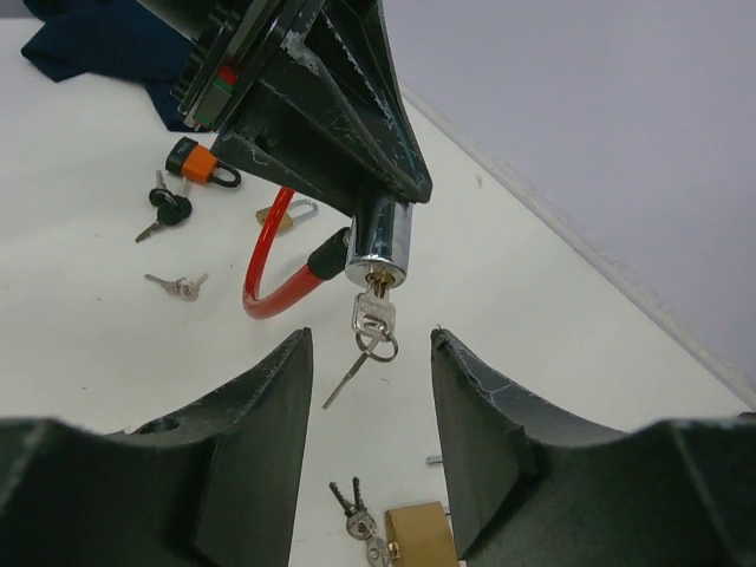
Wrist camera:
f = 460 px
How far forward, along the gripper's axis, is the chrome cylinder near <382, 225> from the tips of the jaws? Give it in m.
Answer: ~0.051 m
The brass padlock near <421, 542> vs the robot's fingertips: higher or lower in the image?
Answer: lower
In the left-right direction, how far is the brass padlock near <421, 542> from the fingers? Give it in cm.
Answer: 3.2 cm to the right
